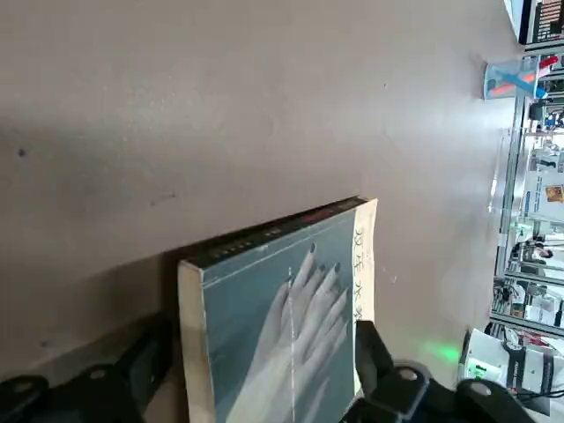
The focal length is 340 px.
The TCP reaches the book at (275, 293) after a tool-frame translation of 4mm right, 9mm up and 21mm forward.
